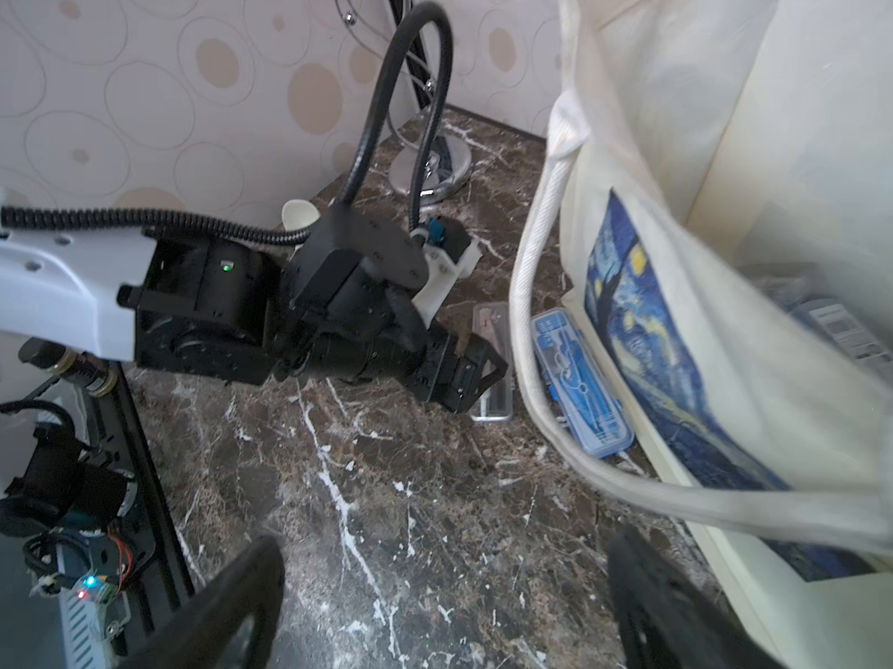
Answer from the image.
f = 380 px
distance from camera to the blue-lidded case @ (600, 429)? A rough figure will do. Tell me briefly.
Somewhere near 0.35m.
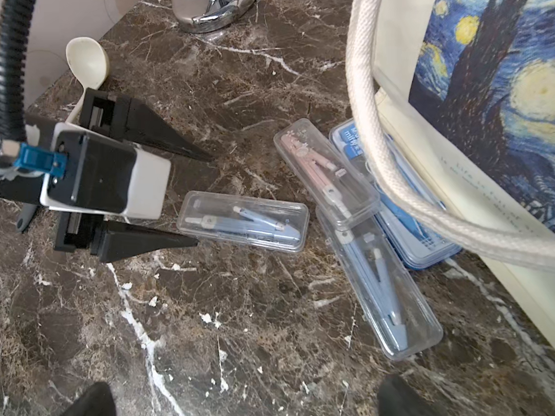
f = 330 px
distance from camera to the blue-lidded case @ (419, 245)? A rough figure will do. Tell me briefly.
Somewhere near 0.27m.
